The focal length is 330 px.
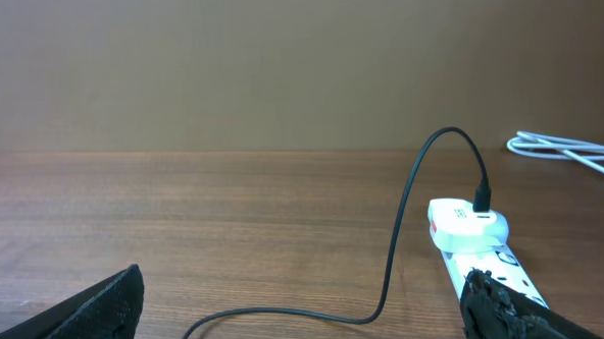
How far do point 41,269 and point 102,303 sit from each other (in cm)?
39.3

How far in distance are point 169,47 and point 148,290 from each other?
1.369 feet

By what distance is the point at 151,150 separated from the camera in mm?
669

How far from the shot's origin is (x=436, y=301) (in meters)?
0.309

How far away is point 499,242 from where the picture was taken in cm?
32.0

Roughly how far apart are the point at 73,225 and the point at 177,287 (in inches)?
8.47

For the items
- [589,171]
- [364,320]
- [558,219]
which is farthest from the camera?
[589,171]

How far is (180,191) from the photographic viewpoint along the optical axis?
51.5 cm

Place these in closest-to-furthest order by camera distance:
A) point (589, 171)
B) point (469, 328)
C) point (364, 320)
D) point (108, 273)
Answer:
point (469, 328)
point (364, 320)
point (108, 273)
point (589, 171)

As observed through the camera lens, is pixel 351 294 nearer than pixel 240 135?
Yes

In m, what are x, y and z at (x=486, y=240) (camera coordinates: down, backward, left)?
(0.069, -0.317, -0.177)

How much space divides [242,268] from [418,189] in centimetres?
27.9

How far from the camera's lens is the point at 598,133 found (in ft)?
1.880

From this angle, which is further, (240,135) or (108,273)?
(240,135)

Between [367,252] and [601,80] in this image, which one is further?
[601,80]

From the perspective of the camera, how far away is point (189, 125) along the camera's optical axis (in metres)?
0.636

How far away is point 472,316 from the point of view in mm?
89

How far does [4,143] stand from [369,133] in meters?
0.757

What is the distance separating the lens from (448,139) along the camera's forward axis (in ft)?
2.000

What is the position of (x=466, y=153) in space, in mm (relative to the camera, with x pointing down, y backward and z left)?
(-29, -588, -295)

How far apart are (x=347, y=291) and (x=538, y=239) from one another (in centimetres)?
23.6

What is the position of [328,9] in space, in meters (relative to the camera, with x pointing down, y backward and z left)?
(-0.256, -0.523, -0.042)

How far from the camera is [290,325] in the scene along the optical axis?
0.963 feet
